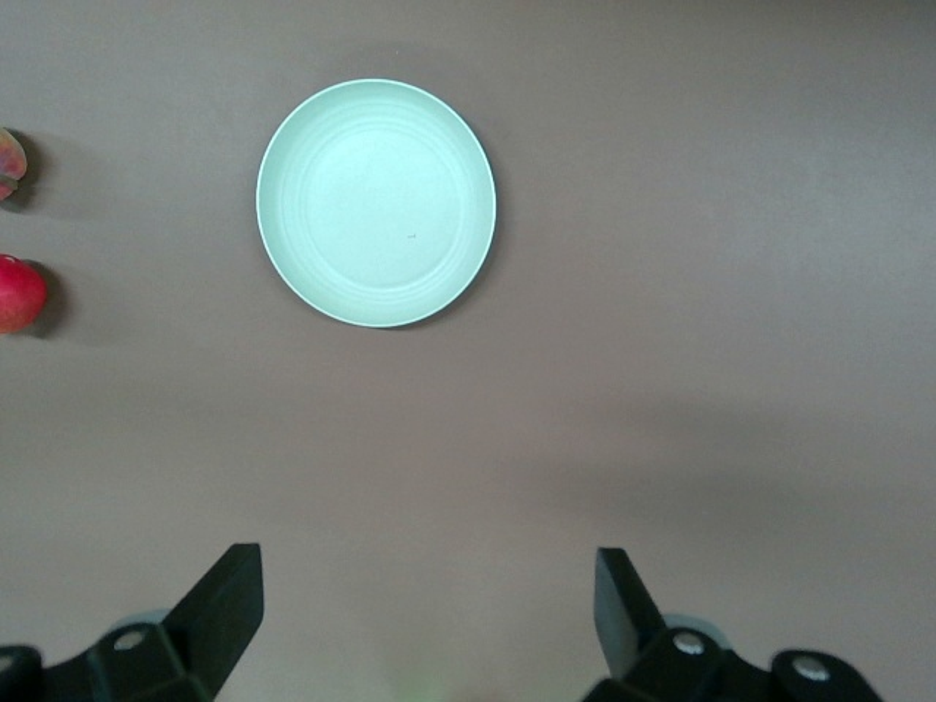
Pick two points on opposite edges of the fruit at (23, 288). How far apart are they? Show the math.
True size ≈ 6.5 cm
Edges: (23, 262), (23, 328)
Size in the image = 328 − 262 = 66 px
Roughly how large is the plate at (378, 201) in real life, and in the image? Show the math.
True size ≈ 23.0 cm
Edges: (375, 79), (375, 326)
Size in the image = 326 − 79 = 247 px
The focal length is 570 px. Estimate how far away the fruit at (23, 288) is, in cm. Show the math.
Depth = focal length × true size / size in the image = 570 × 6.5 / 66 = 56.1 cm
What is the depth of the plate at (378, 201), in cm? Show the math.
Depth = focal length × true size / size in the image = 570 × 23.0 / 247 = 53.1 cm
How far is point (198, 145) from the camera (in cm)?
55.4
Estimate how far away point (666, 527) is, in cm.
60.8
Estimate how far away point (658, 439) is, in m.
0.590
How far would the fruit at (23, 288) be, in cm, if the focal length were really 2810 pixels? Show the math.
Depth = focal length × true size / size in the image = 2810 × 6.5 / 66 = 276.7 cm
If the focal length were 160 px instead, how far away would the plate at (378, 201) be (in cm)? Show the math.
Depth = focal length × true size / size in the image = 160 × 23.0 / 247 = 14.9 cm
